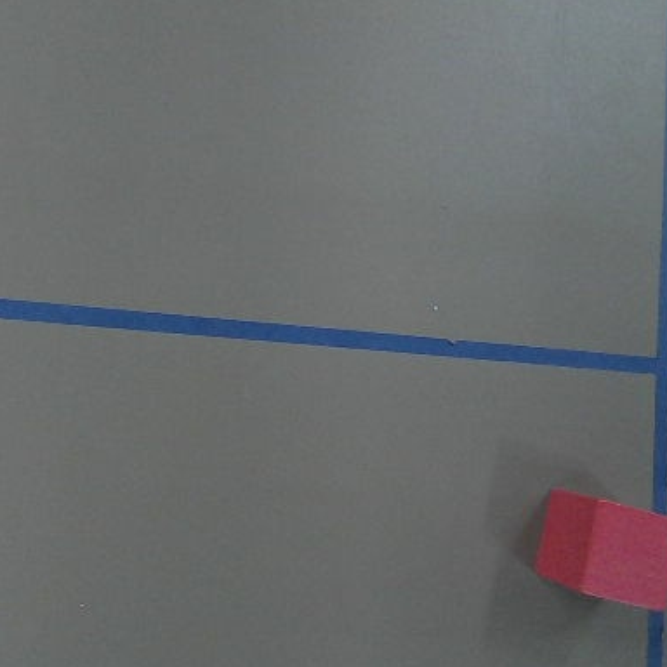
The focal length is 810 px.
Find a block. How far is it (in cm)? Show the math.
Pixel: (610, 551)
Edges: (597, 597), (619, 504)
Size in pixels = sqrt((619 - 597)^2 + (597 - 504)^2) = 96 px
Physical size ≈ 4.9 cm
Distance from the camera = focal length * physical size / size in pixels = 810 * 4.9 / 96 = 41.3 cm
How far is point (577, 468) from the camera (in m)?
0.465
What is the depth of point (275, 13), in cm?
44.5
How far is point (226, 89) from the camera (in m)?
0.437
